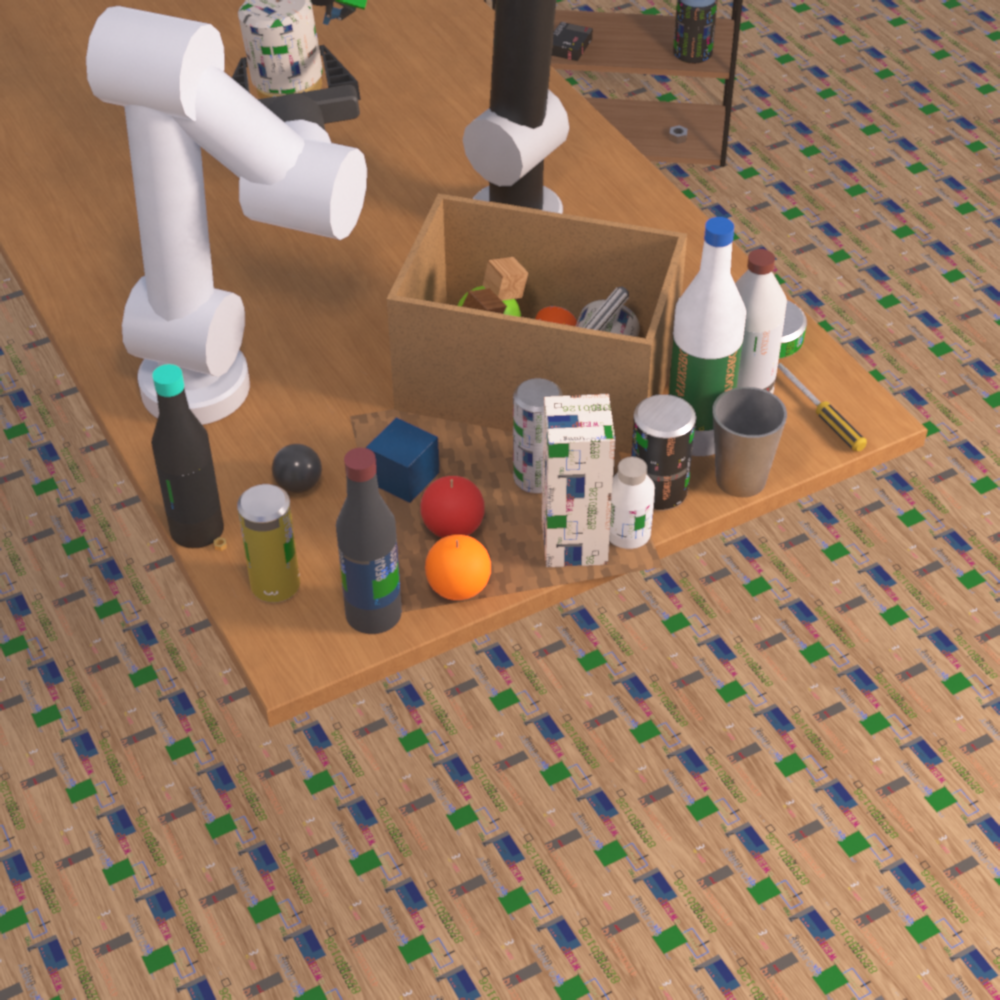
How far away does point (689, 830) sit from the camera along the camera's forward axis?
9.057ft

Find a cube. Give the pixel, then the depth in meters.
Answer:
(405, 459), 1.935 meters

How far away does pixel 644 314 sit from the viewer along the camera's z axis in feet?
6.96

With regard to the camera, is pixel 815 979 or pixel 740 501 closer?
pixel 740 501

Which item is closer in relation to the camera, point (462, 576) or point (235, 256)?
point (462, 576)

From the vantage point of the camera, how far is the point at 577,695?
115.91 inches

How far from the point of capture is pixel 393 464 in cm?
193.9

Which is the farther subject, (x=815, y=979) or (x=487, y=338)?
(x=815, y=979)

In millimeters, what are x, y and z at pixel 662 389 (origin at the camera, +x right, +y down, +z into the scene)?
(193, -131, 2083)

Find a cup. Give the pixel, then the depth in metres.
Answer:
(746, 438), 1.889 metres

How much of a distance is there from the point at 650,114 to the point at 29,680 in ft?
6.56

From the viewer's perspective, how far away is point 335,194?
184.7 cm

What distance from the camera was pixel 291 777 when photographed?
2834mm

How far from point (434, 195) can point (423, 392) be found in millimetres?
430

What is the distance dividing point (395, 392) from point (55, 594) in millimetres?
1278

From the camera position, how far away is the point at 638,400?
1958mm

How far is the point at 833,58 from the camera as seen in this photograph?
14.005 ft

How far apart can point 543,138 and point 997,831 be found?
1342mm

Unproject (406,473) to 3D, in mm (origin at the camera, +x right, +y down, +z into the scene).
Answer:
(-103, -29, 1936)
